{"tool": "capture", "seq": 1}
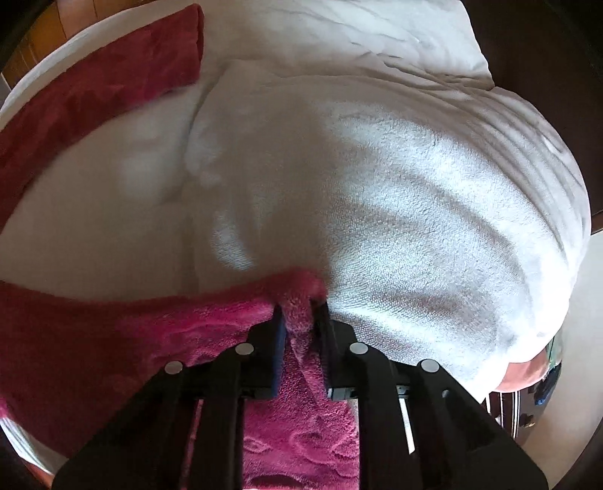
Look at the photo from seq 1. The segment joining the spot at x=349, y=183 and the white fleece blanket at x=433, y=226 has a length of 5.9 cm.
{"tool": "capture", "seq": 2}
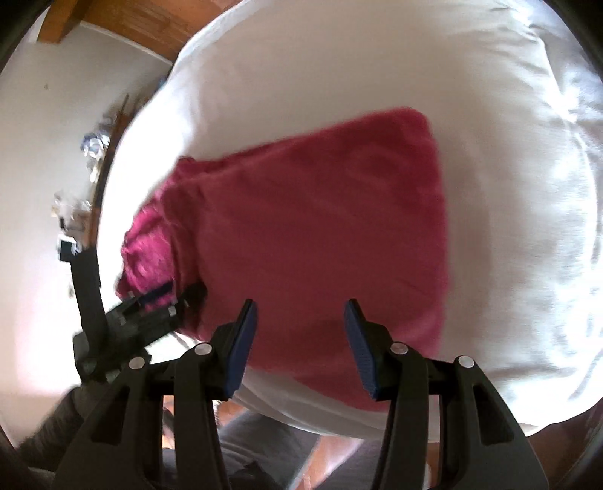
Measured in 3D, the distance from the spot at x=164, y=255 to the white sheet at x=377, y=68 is 38.3 cm.
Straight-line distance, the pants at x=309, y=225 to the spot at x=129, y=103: 356.7 cm.
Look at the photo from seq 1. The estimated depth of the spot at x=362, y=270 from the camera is 12.2 cm.
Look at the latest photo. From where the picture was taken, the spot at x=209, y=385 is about 6.3 cm away.
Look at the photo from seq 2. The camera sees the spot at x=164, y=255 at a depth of 33.2 cm.
